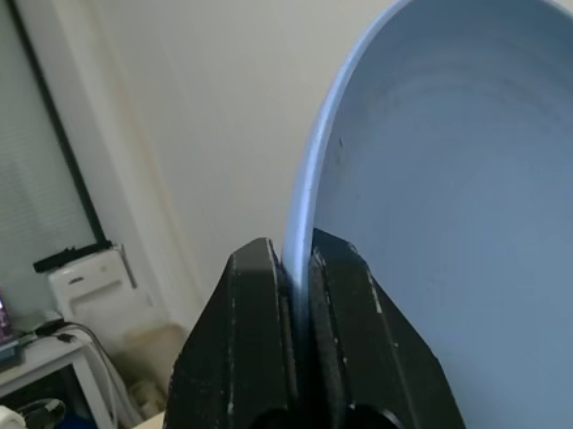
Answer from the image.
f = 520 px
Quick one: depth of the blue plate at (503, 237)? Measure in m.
0.162 m

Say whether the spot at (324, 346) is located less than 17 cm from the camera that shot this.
yes

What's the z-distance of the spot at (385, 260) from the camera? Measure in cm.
12.7 cm

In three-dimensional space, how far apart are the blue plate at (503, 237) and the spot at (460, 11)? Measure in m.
0.068 m

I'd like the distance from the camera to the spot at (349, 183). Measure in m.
0.120 m

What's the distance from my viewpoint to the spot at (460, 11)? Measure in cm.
14.1 cm

